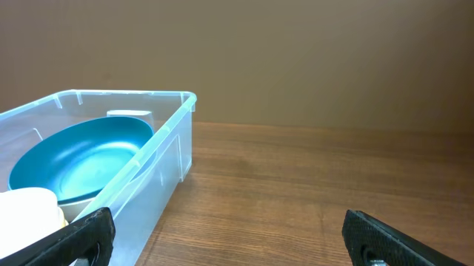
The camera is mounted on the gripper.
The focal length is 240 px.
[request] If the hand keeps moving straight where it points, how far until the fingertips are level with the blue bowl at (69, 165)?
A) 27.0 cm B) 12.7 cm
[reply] A) 27.0 cm
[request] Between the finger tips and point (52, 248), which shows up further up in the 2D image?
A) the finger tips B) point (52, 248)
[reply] A) the finger tips
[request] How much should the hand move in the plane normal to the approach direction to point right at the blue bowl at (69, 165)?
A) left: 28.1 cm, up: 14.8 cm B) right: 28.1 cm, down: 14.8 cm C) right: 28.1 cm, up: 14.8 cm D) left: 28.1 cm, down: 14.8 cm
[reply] D) left: 28.1 cm, down: 14.8 cm
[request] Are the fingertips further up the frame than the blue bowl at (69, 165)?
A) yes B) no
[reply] B) no
